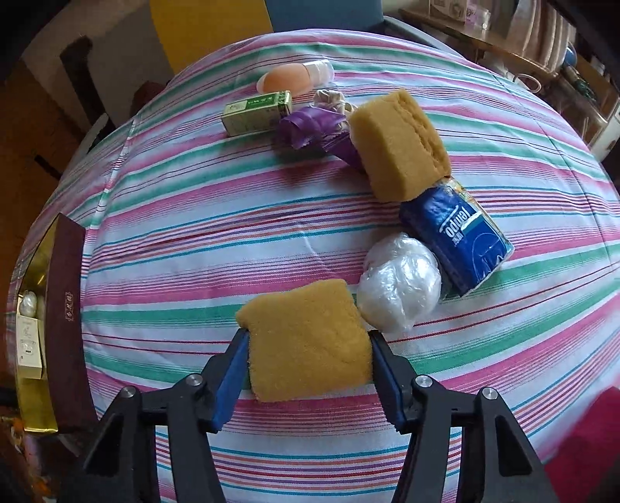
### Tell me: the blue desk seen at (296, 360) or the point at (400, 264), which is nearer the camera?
No blue desk in view

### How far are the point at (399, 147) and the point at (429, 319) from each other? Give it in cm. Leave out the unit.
10.5

